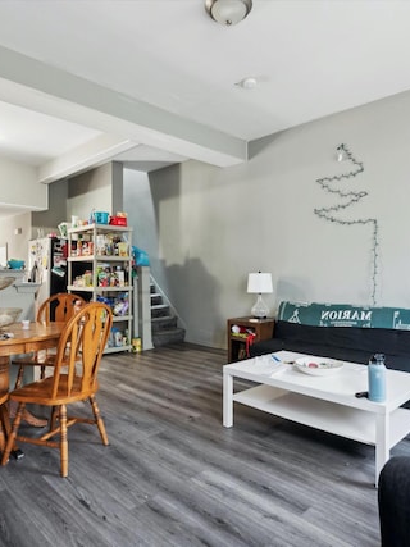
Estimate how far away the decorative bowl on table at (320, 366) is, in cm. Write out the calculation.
Edges: (292, 364), (342, 367)
Physical size ≈ 33.0 cm
Size in pixels = sqrt((342 - 292)^2 + (367 - 364)^2) = 50 px
Focal length ≈ 380 px
Distance = focal length * physical size / size in pixels = 380 * 33.0 / 50 = 250.8 cm
